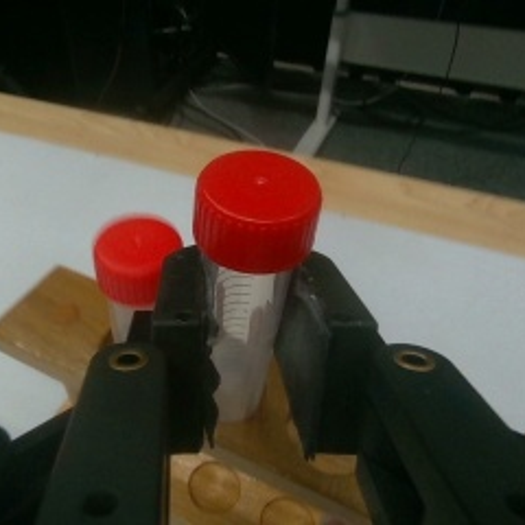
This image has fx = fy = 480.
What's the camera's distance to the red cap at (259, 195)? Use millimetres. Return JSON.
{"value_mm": 71}

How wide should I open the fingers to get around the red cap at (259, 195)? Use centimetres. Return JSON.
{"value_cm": 1.8}

